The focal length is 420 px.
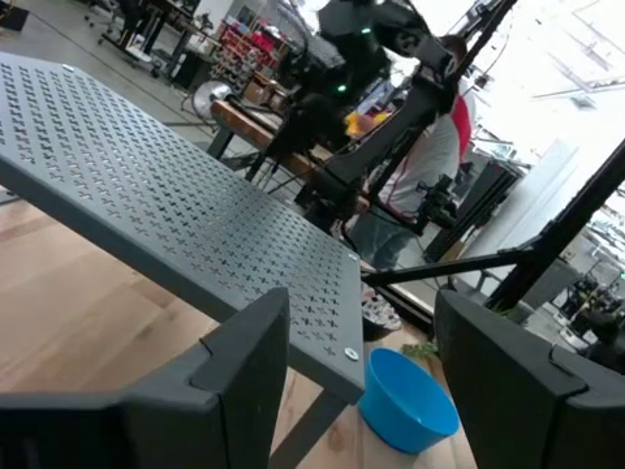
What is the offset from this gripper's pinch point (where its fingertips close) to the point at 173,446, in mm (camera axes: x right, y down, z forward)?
(-29, 1, -66)

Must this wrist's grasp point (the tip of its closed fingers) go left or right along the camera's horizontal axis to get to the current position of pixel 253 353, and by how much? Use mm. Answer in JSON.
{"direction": "left", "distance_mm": 25}

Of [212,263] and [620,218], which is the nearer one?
[212,263]

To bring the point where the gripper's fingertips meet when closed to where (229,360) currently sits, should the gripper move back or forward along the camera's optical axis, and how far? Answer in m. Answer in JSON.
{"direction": "back", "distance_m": 0.041}

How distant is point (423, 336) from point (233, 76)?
317.6cm

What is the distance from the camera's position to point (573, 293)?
3655mm

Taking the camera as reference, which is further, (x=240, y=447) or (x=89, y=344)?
(x=89, y=344)

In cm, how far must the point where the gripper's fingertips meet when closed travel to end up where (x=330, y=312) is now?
17.3

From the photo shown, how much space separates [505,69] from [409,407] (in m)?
4.317

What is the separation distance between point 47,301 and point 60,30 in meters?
4.258

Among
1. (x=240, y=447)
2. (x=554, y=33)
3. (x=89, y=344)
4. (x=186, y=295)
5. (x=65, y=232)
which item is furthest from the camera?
(x=554, y=33)

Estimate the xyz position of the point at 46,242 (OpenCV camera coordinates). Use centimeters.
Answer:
(-24.1, 0.8, 39.2)

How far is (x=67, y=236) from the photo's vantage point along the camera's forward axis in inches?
16.52

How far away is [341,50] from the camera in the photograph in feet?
1.706

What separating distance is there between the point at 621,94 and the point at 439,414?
4.533 metres

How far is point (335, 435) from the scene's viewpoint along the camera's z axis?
39.8 centimetres

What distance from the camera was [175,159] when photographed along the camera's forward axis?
356 mm

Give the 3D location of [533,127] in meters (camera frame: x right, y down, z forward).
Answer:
(2.198, -1.068, 4.073)

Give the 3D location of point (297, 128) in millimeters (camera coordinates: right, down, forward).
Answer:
(-19, -142, 567)

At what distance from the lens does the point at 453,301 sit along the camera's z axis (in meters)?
0.096

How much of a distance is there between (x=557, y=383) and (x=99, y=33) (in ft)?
16.646

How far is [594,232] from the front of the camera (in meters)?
4.018

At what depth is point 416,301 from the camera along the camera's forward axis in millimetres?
850

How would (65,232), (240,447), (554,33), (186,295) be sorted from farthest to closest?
(554,33) → (65,232) → (186,295) → (240,447)

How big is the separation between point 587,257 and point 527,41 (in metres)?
2.132

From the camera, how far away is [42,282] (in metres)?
0.348

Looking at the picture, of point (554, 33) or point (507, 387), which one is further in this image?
point (554, 33)
